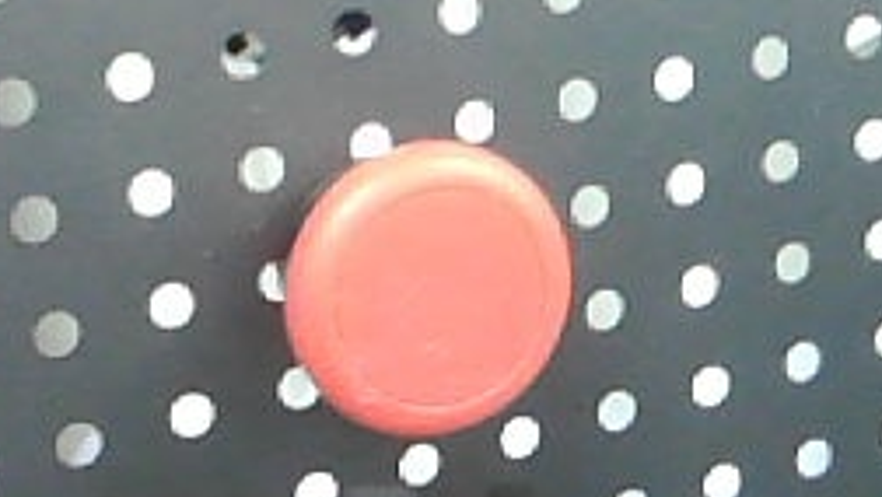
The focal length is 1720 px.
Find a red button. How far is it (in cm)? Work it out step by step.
Position in the image: (432, 281)
Edges: (324, 393), (534, 182)
Span in the image = √((534 − 324)² + (393 − 182)²) = 298 px
Physical span ≈ 4.0 cm
Depth = focal length × physical span ÷ span in the image = 1720 × 4.0 ÷ 298 = 23.1 cm
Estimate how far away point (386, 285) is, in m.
0.23
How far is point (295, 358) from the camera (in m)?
0.25
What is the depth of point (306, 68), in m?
0.24
